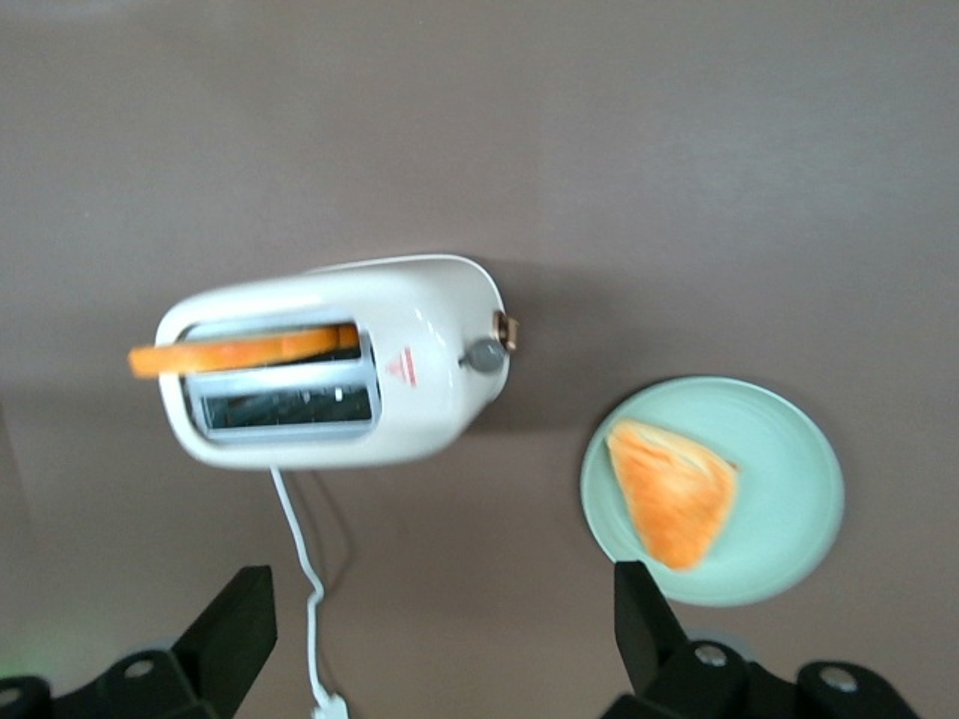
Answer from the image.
From the fingertips, how would one move along the gripper's axes to arrive at the toaster button at (x=483, y=355)?
a: 0.3in to the right, 1.1in up, 8.5in forward
b: 0.3in to the right, 1.1in down, 8.5in forward
Answer: a
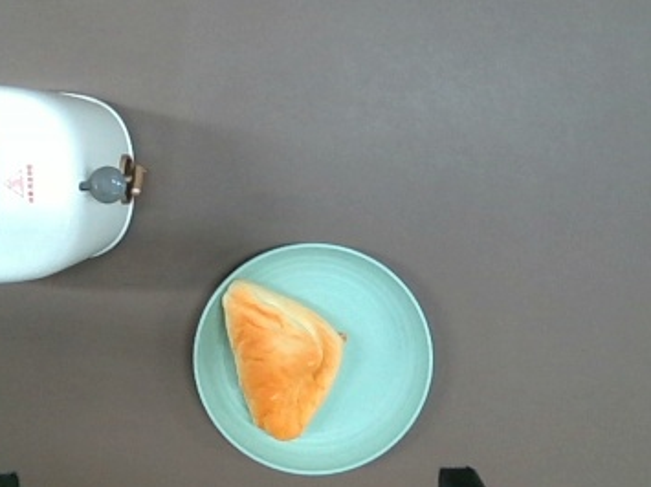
From the fingertips, how would one move along the gripper's axes to arrive at the button?
a: 4.1in to the left, 1.4in up, 12.3in forward
b: 4.1in to the right, 1.4in up, 12.3in forward
c: 4.1in to the right, 1.4in down, 12.3in forward
d: 4.1in to the left, 1.4in down, 12.3in forward
Answer: a
